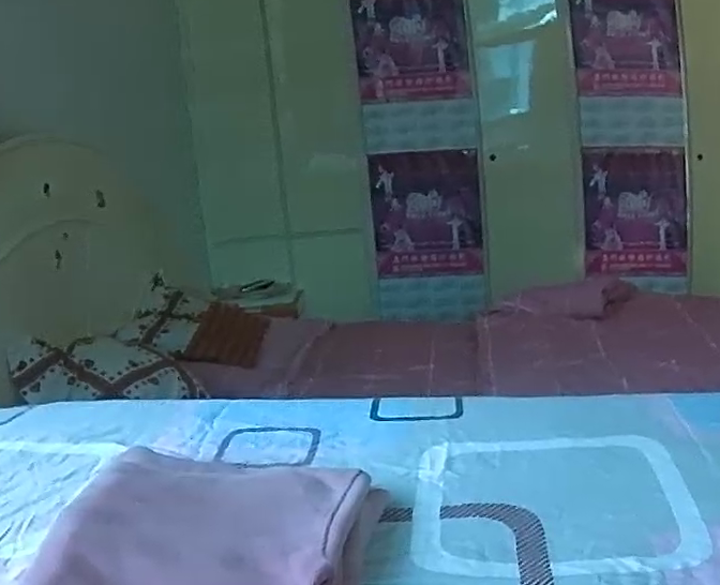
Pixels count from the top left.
From this vantage point, how far off is pixel column 512, row 95? -> 2.68 metres
Camera-to-pixel column 273, row 19 range? -> 2.70 metres
Given pixel column 689, row 48 and pixel column 233, row 394, return the one closer to the camera. -> pixel column 233, row 394
Pixel column 39, row 284 — depth? -> 1.60 metres
